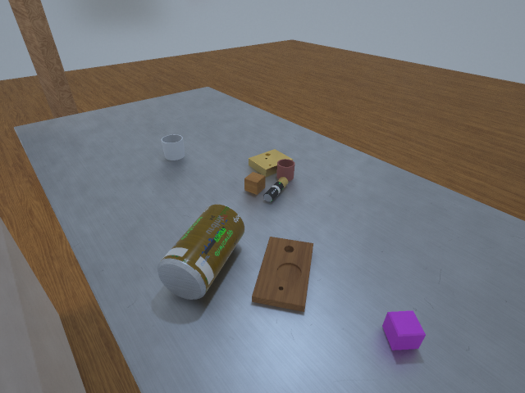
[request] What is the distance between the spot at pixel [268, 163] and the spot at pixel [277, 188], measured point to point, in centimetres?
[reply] 9.2 cm
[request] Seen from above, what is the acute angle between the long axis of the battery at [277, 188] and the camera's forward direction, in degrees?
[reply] 29°
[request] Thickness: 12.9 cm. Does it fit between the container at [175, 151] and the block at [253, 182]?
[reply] yes
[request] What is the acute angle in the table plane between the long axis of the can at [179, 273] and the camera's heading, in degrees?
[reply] 21°
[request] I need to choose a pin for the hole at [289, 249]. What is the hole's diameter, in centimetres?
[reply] 1.4 cm
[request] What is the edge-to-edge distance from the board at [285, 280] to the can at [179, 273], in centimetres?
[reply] 3.8 cm
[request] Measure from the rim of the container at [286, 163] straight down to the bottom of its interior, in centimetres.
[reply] 2.8 cm
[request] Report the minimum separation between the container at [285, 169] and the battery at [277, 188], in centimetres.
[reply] 1.1 cm
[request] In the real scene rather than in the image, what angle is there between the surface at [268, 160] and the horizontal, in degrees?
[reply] 1°
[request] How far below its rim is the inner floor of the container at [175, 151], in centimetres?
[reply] 3.7 cm
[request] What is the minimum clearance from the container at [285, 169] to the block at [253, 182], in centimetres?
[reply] 4.1 cm
